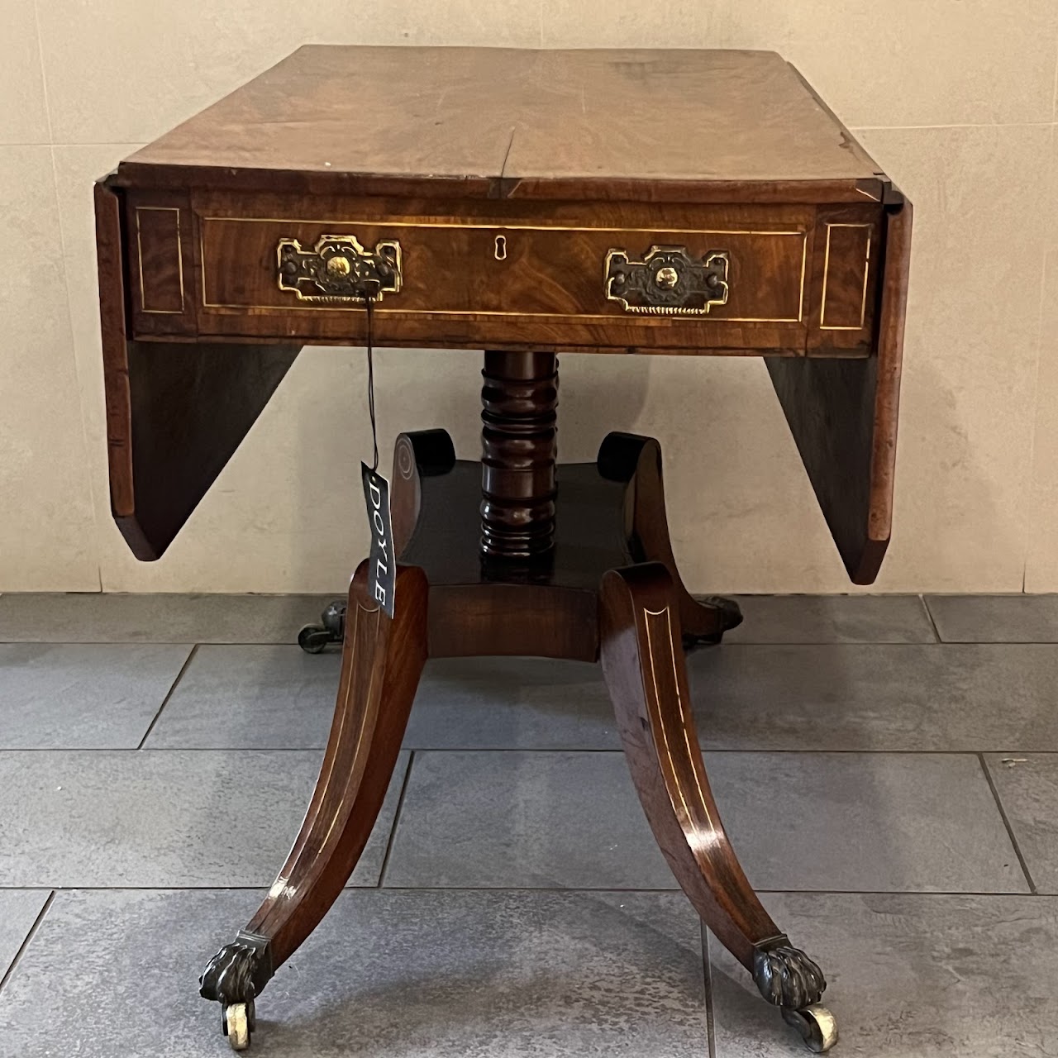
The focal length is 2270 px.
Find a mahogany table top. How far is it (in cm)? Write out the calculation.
Location: (518, 125)
Endpoints: (138, 151), (846, 131)
Size in pixels = sqrt((846 - 138)^2 + (151 - 131)^2) = 708 px
Physical size ≈ 56.3 cm
Distance from the camera = focal length * physical size / size in pixels = 2270 * 56.3 / 708 = 180.5 cm
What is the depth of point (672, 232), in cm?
163.1
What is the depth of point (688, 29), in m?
2.42
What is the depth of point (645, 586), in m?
1.96
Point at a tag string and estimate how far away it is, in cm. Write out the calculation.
Location: (370, 381)
Endpoints: (369, 294), (374, 469)
Size in pixels = sqrt((374 - 369)^2 + (469 - 294)^2) = 175 px
Physical size ≈ 12.8 cm
Distance from the camera = focal length * physical size / size in pixels = 2270 * 12.8 / 175 = 166.0 cm
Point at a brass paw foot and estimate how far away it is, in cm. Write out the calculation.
Location: (238, 984)
Endpoints: (231, 1049), (245, 930)
Size in pixels = sqrt((245 - 231)^2 + (1049 - 930)^2) = 120 px
Physical size ≈ 9.4 cm
Distance from the camera = focal length * physical size / size in pixels = 2270 * 9.4 / 120 = 177.8 cm
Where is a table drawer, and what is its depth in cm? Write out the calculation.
Location: (525, 274)
Endpoints: (139, 264), (869, 284)
Size in pixels = sqrt((869 - 139)^2 + (284 - 264)^2) = 730 px
Physical size ≈ 52.9 cm
Distance from the camera = focal length * physical size / size in pixels = 2270 * 52.9 / 730 = 164.5 cm
